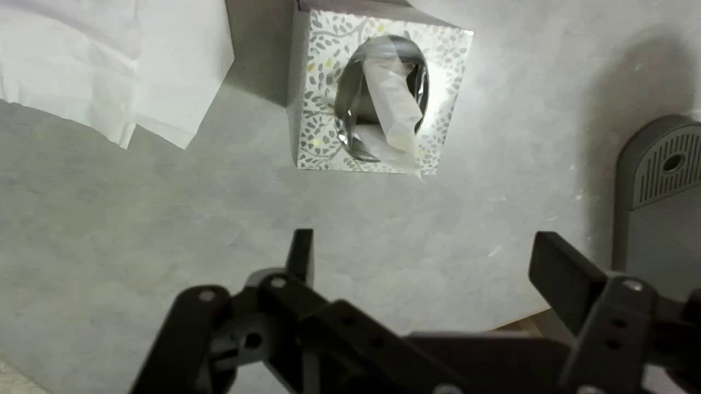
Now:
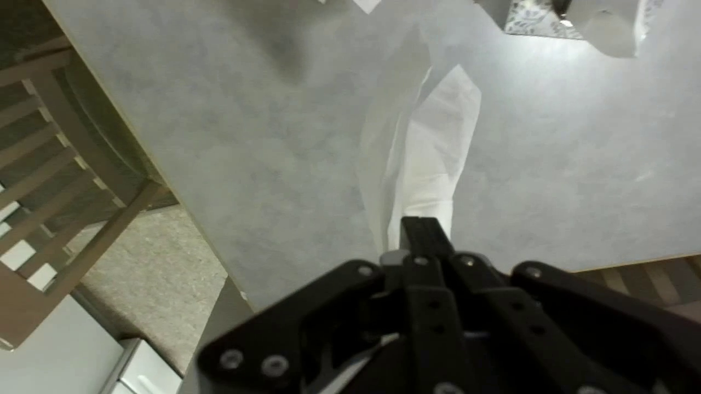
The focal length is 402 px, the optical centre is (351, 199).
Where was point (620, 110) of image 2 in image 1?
[458, 201]
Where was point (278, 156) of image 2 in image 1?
[117, 297]
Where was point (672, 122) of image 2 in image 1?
[506, 204]
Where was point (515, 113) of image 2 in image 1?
[362, 218]
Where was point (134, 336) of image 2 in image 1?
out of view
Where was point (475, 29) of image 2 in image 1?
hidden
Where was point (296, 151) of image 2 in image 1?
[136, 289]
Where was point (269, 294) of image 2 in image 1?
out of view
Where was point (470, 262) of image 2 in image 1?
on the gripper
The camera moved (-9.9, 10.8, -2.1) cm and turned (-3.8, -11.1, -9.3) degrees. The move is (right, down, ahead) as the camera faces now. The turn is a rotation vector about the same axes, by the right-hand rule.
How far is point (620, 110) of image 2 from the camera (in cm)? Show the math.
In image 1: (458, 201)
Lens distortion: small
Without the rotation = (458, 201) rotated by (3.8, 11.1, 9.3) degrees = (547, 199)
Disparity in y = 199 - 110 = 89 px
Pixels from centre = 199 - 199 = 0 px
Depth = (focal length * move down - pixels from centre * move ahead) / disparity = (402 * 10.8 - 0 * (-2.1)) / 89 = (4341.6 - 0) / 89 = 4341.6 / 89 = 48.8 cm
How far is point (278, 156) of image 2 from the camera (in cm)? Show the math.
In image 1: (117, 297)
Lens distortion: small
Without the rotation = (117, 297) rotated by (3.8, 11.1, 9.3) degrees = (204, 233)
Disparity in y = 233 - 156 = 77 px
Pixels from centre = 233 - 199 = 34 px
Depth = (focal length * move down - pixels from centre * move ahead) / disparity = (402 * 10.8 - 34 * (-2.1)) / 77 = (4341.6 - (-71.4)) / 77 = 4413 / 77 = 57.3 cm
